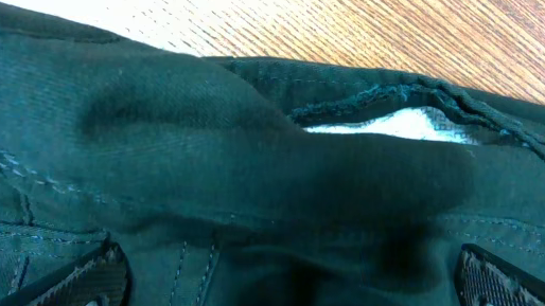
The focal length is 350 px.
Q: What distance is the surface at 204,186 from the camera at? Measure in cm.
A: 10.0 centimetres
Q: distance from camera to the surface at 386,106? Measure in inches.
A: 4.9 inches
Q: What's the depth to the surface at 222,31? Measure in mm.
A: 110 millimetres
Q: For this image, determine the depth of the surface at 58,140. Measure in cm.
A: 9.1 centimetres
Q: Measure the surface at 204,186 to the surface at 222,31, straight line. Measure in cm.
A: 5.0 centimetres
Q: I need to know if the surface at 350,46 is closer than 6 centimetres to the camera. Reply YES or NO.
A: NO
